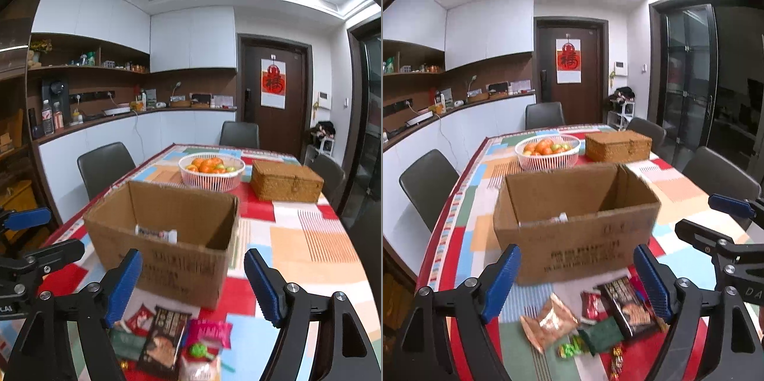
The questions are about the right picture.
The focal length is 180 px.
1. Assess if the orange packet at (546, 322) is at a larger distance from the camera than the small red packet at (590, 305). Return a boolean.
False
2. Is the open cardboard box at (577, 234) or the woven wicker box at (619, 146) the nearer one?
The open cardboard box, by the look of it.
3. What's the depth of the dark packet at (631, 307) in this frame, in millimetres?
It's 229 millimetres away.
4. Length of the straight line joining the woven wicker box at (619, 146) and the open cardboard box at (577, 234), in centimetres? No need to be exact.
Around 49 centimetres, point to point.
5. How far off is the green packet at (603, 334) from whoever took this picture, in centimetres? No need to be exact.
Depth: 20 centimetres.
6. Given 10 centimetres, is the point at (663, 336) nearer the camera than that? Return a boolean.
False
